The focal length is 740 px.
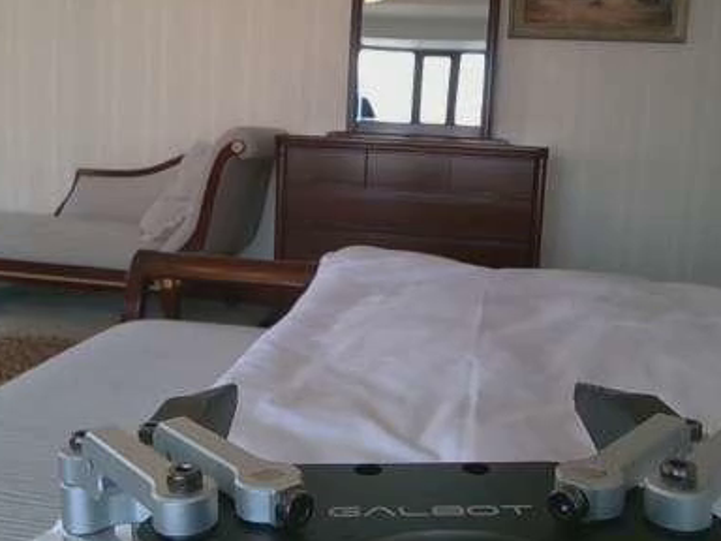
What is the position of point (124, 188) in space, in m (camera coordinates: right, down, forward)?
(-1.154, -0.401, 3.615)

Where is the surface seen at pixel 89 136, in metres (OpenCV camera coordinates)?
(-1.383, -0.686, 3.747)

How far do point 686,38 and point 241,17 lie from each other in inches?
81.71

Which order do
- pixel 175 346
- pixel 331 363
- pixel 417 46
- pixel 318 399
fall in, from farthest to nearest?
pixel 417 46 → pixel 175 346 → pixel 331 363 → pixel 318 399

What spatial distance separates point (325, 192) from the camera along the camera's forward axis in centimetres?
314.8

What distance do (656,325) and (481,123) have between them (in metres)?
2.424

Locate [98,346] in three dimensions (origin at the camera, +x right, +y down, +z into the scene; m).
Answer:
(-0.516, 0.149, 1.469)

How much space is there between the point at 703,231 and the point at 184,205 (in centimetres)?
233.9

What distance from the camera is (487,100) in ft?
11.150

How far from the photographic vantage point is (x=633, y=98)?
131.48 inches

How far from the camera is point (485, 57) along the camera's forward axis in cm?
337.6

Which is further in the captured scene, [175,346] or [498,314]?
[175,346]

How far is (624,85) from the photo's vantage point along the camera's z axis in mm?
3334

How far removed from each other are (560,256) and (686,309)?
2277mm

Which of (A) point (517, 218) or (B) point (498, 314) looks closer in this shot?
(B) point (498, 314)

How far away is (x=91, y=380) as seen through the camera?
4.189 ft

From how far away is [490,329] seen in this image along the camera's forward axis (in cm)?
103.5

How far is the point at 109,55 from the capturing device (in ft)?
12.009

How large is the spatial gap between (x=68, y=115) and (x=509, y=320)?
10.730 ft

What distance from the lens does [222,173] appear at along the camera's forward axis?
2.952m

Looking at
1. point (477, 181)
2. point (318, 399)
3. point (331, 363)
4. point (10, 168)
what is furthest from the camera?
point (10, 168)

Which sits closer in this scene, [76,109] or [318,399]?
[318,399]

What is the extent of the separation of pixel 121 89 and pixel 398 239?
166.5 centimetres
